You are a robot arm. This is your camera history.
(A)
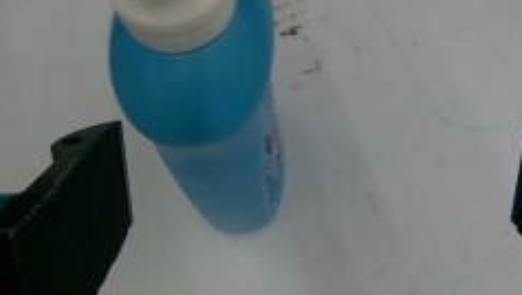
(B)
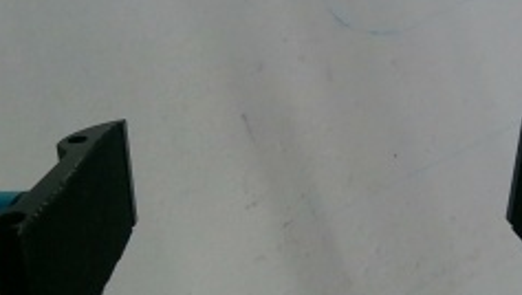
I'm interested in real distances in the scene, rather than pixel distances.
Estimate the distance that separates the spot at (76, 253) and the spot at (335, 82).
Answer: It comes to 19.1 centimeters.
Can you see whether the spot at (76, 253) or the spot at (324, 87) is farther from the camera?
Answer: The spot at (324, 87) sits farther back.
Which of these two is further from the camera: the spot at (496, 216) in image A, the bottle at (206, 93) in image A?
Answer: The spot at (496, 216) in image A is further away.
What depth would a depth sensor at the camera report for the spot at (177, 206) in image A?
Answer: 29.6 centimeters from the camera.
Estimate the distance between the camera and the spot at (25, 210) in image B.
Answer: About 6.8 centimeters.
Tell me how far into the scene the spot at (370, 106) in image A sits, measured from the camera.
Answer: Maybe 30.9 centimeters.
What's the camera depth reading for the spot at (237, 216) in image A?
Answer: Estimated at 24.4 centimeters.
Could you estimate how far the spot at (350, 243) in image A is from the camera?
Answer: 28.2 centimeters, roughly.
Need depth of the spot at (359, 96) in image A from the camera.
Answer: Maybe 31.2 centimeters.
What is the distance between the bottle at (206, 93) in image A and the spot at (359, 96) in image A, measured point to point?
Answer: Looks like 19.7 centimeters.
